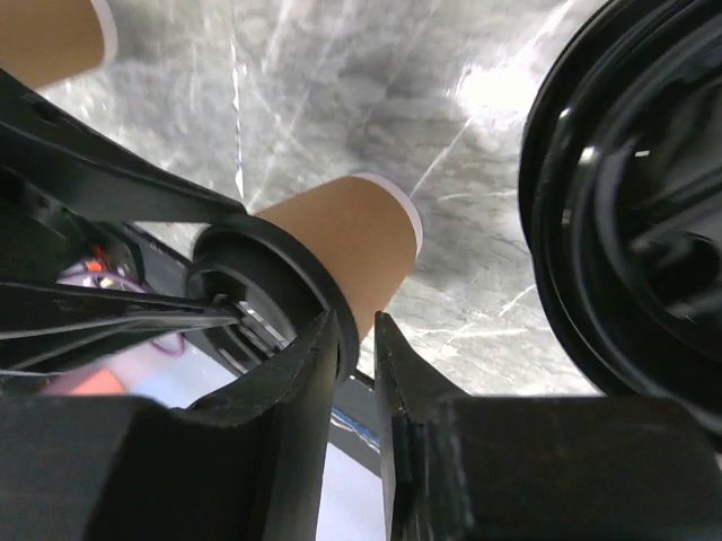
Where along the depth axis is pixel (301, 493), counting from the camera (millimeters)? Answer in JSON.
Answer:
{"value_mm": 102}
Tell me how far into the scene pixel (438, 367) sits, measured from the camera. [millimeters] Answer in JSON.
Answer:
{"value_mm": 290}
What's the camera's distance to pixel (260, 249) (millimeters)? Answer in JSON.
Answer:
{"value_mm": 169}
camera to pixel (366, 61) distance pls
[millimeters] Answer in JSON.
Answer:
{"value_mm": 205}
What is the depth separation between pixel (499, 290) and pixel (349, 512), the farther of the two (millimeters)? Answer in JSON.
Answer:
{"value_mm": 272}
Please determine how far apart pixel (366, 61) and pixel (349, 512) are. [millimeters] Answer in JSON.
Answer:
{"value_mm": 479}
